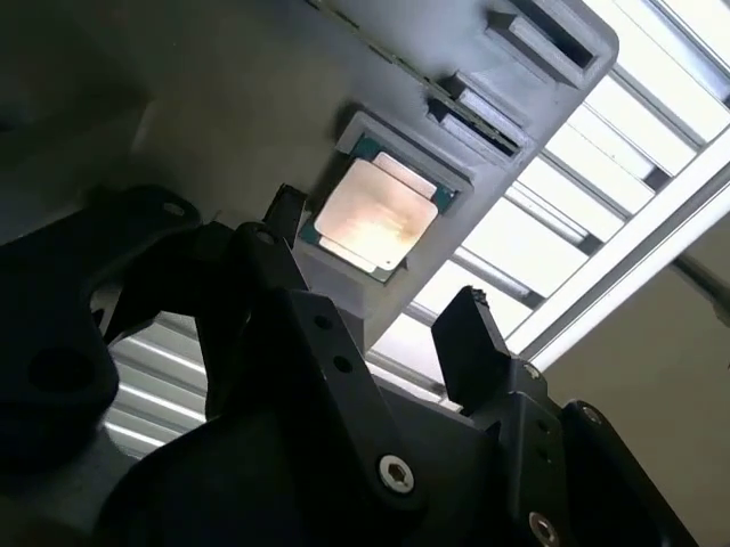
Where along the depth axis is the surface at (228, 437), counting from the camera in centimetres?
6.6 centimetres

depth of the surface at (197, 384)
Use centimetres.
26.7 centimetres

Order the surface at (319, 47) and the surface at (560, 321) by distance to the camera: which is closest?
the surface at (319, 47)

What distance separates the surface at (674, 452) from the surface at (228, 437) in centimetres?
195.7 centimetres

in the picture how much farther away the surface at (674, 452) is than the surface at (135, 225)
Use centimetres.
147.3 centimetres

The surface at (358, 181) is how far from the camera in centimetres?
18.0 centimetres

Give me the direct distance from the surface at (358, 181) to the surface at (135, 225). Use centimetres.
10.4 centimetres

